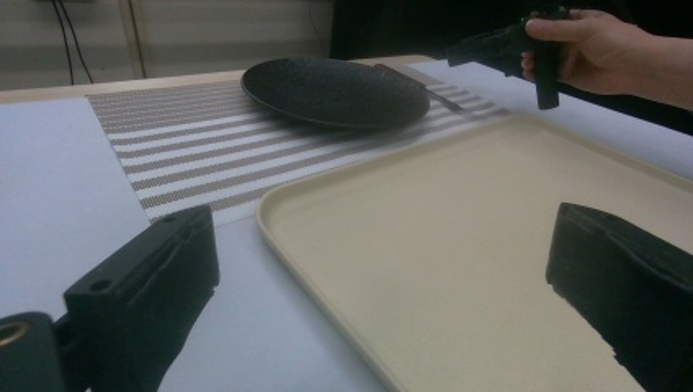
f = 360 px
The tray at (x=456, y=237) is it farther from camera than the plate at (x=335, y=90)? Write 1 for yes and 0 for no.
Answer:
0
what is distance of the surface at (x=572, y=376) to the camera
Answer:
17.2cm
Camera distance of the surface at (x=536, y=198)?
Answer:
30.2cm
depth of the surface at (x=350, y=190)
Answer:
27.3cm
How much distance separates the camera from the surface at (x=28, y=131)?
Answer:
28.7cm
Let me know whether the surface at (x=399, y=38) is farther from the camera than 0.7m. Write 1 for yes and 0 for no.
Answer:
1
